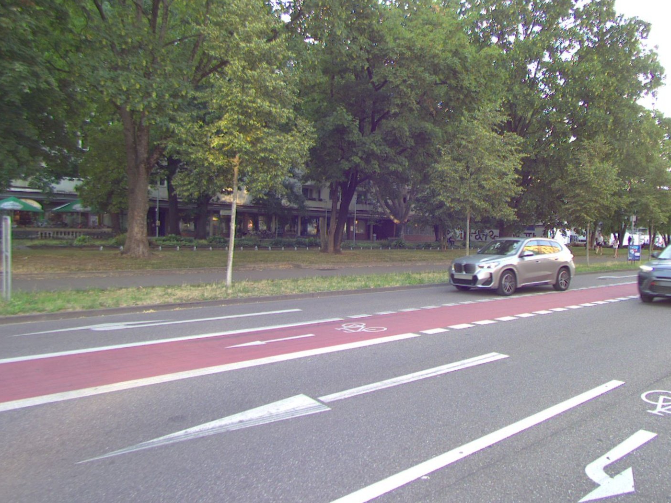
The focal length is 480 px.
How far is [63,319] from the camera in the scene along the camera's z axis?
8.84 metres

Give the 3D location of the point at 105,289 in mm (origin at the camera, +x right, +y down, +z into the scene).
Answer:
(-5711, 897, 12211)

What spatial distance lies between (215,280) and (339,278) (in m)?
3.89

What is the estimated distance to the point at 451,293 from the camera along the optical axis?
42.7ft

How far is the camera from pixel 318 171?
759 inches

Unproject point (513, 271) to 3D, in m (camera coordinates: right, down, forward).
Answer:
(4.97, 0.54, 13.06)

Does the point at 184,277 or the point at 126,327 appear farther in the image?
the point at 184,277

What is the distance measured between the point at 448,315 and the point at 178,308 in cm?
564

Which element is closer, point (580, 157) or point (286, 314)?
point (286, 314)

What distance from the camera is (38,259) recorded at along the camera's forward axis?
15.6m

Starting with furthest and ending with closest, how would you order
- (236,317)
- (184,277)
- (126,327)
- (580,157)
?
(580,157)
(184,277)
(236,317)
(126,327)

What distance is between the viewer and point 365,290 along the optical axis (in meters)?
13.5

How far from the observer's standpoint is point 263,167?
1175cm

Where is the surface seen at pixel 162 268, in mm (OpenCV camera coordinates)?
(-5612, 517, 15854)

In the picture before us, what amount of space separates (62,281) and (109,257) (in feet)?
13.4

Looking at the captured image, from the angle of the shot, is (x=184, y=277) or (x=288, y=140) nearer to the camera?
(x=288, y=140)

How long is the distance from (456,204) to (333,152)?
5.12m

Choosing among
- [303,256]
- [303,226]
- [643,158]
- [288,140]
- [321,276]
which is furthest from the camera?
[303,226]

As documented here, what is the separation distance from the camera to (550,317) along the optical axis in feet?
29.4

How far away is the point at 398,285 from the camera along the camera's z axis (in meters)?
14.3

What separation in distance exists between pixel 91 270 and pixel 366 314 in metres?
9.55

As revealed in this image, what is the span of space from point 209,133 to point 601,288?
12339 millimetres

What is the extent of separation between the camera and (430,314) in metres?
9.35
